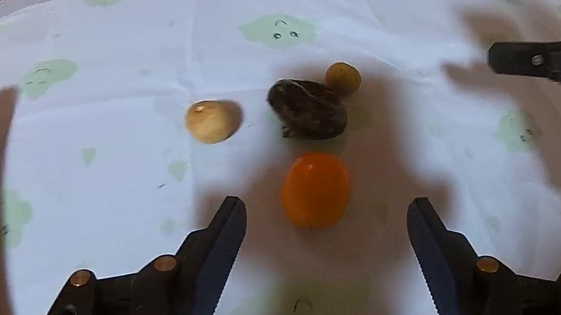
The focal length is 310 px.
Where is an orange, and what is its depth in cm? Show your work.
Location: (316, 190)
Endpoints: (316, 152), (316, 227)
Span in the image = 227 - 152 = 75 px
Actual span ≈ 3.8 cm
Distance from the camera = focal length × actual span / span in the image = 310 × 3.8 / 75 = 15.7 cm
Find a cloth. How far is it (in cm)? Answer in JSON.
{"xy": [83, 73], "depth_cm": 18.5}
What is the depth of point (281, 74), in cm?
22.2
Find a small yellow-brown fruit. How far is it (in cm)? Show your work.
Location: (344, 78)
Endpoints: (329, 68), (357, 89)
Span in the image = √((357 - 329)² + (89 - 68)²) = 35 px
Actual span ≈ 2.5 cm
Distance from the camera = focal length × actual span / span in the image = 310 × 2.5 / 35 = 22.1 cm
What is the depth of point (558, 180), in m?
0.21
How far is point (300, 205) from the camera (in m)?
0.14
